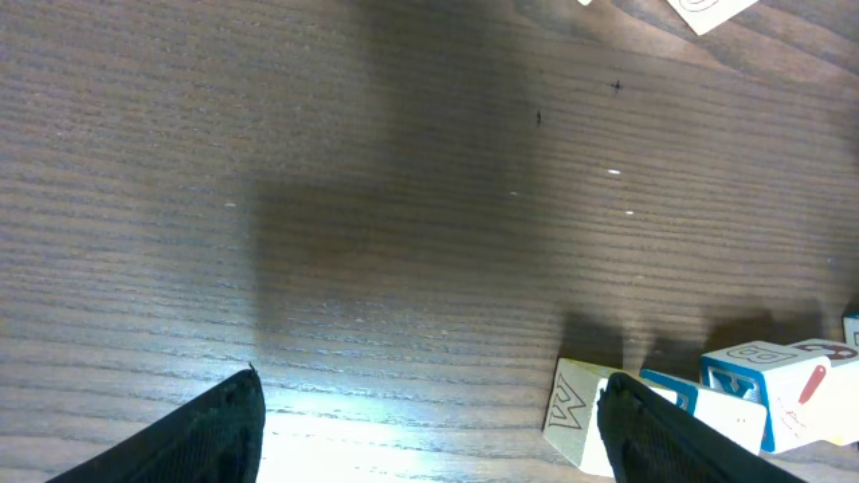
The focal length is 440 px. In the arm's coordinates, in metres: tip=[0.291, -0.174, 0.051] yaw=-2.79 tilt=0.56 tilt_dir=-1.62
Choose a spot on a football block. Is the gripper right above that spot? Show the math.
Football block: at (571, 430)
Going straight down, the gripper lands at: (387, 345)
Gap right in the picture ≈ 0.061 m
Gap up in the picture ≈ -0.028 m
Picture right, in the arm's axes = (cos(yaw), sin(yaw)) = (cos(-2.79), sin(-2.79)) = (-0.939, -0.344)
Picture up, in the arm's axes = (-sin(yaw), cos(yaw)) = (0.344, -0.939)
Move = gap right · picture right + gap up · picture up = 0.061 · (-0.939, -0.344) + (-0.028) · (0.344, -0.939) = (-0.067, 0.005) m
Target = tip + move = (0.291, -0.174) + (-0.067, 0.005) = (0.224, -0.169) m
Length of the move = √((-0.067)² + 0.005²) = 0.067 m
Lined up (within 0.02 m)? 0.067 ≥ 0.02, so no
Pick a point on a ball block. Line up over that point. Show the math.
Ball block: at (768, 373)
Going straight down, the gripper lands at: (387, 345)
Gap right in the picture ≈ 0.134 m
Gap up in the picture ≈ -0.010 m
Picture right, in the arm's axes = (cos(yaw), sin(yaw)) = (cos(-2.79), sin(-2.79)) = (-0.939, -0.344)
Picture up, in the arm's axes = (-sin(yaw), cos(yaw)) = (0.344, -0.939)
Move = gap right · picture right + gap up · picture up = 0.134 · (-0.939, -0.344) + (-0.010) · (0.344, -0.939) = (-0.129, -0.037) m
Target = tip + move = (0.291, -0.174) + (-0.129, -0.037) = (0.162, -0.211) m
Length of the move = √((-0.129)² + (-0.037)²) = 0.134 m
Already lined up (within 0.02 m)? 0.134 ≥ 0.02, so no
